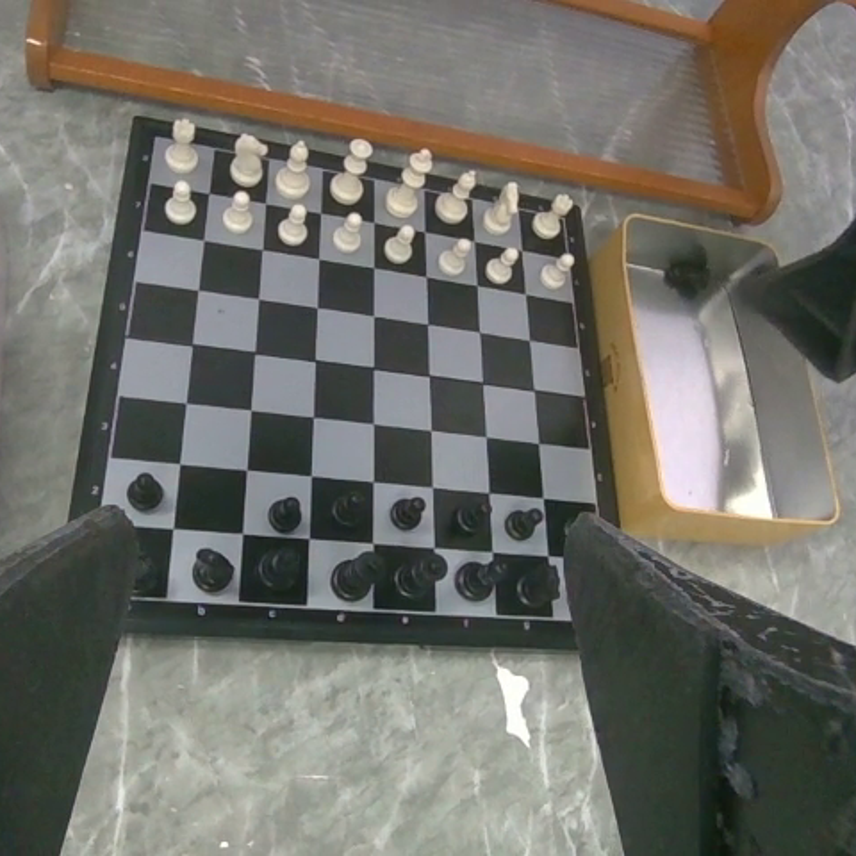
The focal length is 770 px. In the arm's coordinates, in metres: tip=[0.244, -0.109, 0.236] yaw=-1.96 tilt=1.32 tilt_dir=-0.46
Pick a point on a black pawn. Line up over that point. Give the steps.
Black pawn: at (145, 494)
Spot straight below the gripper: (221, 669)
Offset right in the image ≈ -0.044 m
Offset up in the image ≈ 0.072 m
Image right, in the arm's axes = (cos(yaw), sin(yaw)) = (cos(-1.96), sin(-1.96)) = (-0.379, -0.925)
Image up, in the arm's axes = (-sin(yaw), cos(yaw)) = (0.925, -0.379)
Move = offset right × image right + offset up × image up = -0.044 × (-0.379, -0.925) + 0.072 × (0.925, -0.379) = (0.083, 0.013) m
Target = tip + move = (0.244, -0.109) + (0.083, 0.013) = (0.327, -0.096) m
Distance to move = √(0.083² + 0.013²) = 0.084 m
Lined up before moving (within 0.02 m)? 0.084 ≥ 0.02, so no
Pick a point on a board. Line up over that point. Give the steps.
Board: at (314, 373)
Spot straight below the gripper: (221, 669)
Offset right in the image ≈ 0.032 m
Offset up in the image ≈ 0.148 m
Image right, in the arm's axes = (cos(yaw), sin(yaw)) = (cos(-1.96), sin(-1.96)) = (-0.379, -0.925)
Image up, in the arm's axes = (-sin(yaw), cos(yaw)) = (0.925, -0.379)
Move = offset right × image right + offset up × image up = 0.032 × (-0.379, -0.925) + 0.148 × (0.925, -0.379) = (0.125, -0.086) m
Target = tip + move = (0.244, -0.109) + (0.125, -0.086) = (0.369, -0.195) m
Distance to move = √(0.125² + (-0.086)²) = 0.152 m
Lined up before moving (within 0.02 m)? 0.152 ≥ 0.02, so no
